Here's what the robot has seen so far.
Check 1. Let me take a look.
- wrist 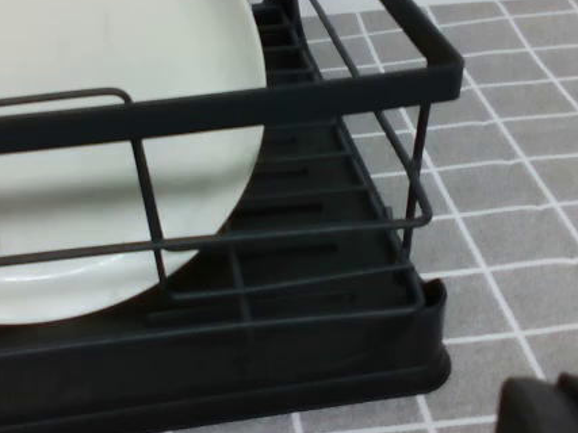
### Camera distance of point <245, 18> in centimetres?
29.2 cm

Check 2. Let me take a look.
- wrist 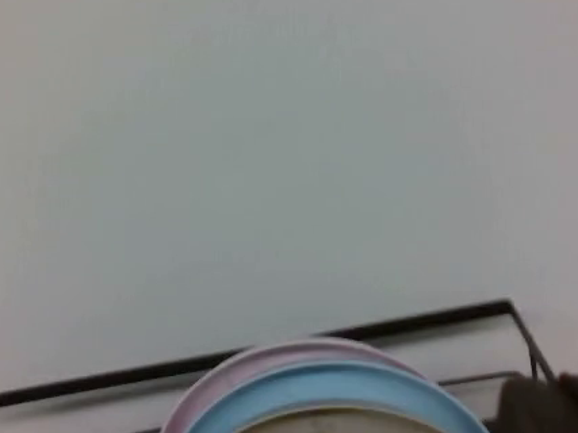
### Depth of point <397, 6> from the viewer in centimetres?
49.1 cm

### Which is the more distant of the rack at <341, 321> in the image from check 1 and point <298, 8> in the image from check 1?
Point <298, 8> in the image from check 1

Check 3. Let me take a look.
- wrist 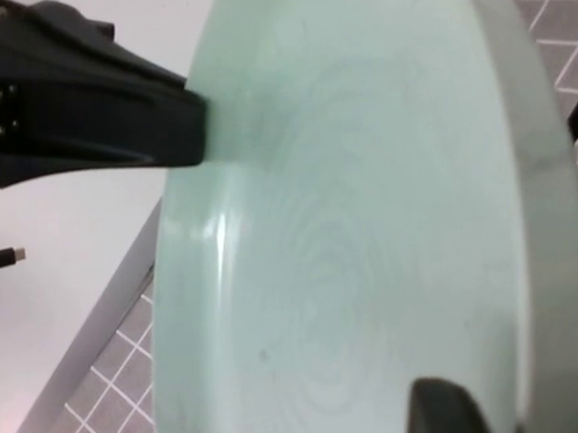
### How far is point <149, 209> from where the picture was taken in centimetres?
74.3 cm

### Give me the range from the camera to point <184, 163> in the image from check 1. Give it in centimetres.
32.1 cm

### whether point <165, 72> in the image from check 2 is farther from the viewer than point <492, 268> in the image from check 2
Nope

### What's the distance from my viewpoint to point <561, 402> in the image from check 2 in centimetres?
10.8 cm

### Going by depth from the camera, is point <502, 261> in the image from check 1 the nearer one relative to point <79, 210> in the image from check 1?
Nope

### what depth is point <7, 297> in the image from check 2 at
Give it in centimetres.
59.5 cm

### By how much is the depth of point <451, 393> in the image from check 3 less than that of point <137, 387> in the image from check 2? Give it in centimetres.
53.4 cm

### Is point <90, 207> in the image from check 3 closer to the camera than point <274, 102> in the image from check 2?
Nope

